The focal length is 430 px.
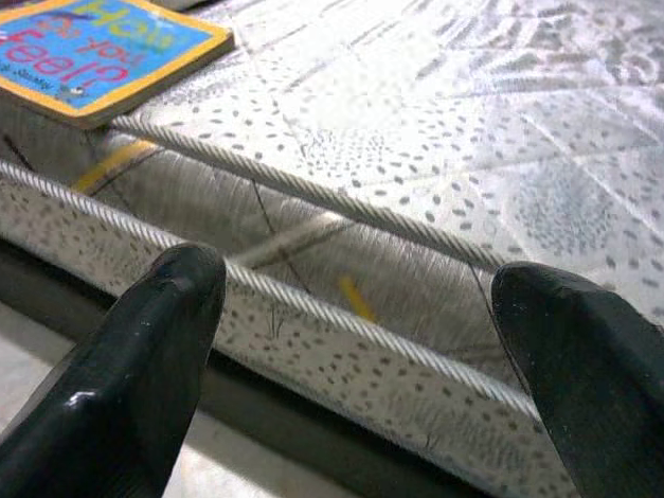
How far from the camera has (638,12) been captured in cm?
59.8

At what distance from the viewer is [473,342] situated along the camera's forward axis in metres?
0.246

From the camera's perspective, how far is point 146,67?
34.1cm

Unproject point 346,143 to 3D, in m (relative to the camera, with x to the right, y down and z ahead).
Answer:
(0.010, -0.075, 0.308)

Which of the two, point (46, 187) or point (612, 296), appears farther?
point (46, 187)

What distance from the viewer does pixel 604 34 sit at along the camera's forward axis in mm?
521

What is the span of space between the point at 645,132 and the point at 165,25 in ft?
1.414

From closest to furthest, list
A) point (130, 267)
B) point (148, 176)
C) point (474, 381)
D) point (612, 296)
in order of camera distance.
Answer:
point (612, 296) < point (474, 381) < point (148, 176) < point (130, 267)

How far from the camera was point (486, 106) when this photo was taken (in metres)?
0.365

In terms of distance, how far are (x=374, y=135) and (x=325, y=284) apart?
121mm

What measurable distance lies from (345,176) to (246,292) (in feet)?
0.359

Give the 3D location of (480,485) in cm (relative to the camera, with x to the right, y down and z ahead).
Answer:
(12.0, 19.2, 34.7)

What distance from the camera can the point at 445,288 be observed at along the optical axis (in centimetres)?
24.5

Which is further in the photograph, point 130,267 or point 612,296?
point 130,267

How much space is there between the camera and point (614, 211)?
0.283 metres

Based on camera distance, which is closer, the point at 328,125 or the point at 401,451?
the point at 328,125

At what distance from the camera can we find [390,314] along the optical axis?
0.863ft

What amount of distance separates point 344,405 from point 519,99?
30.9cm

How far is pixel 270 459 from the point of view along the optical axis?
1.735 ft

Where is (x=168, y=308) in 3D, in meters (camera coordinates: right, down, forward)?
(-0.026, 0.010, 0.070)

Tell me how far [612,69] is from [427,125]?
0.266m

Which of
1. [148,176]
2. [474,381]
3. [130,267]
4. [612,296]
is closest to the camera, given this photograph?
[612,296]

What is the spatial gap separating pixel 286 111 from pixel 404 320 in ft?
0.600
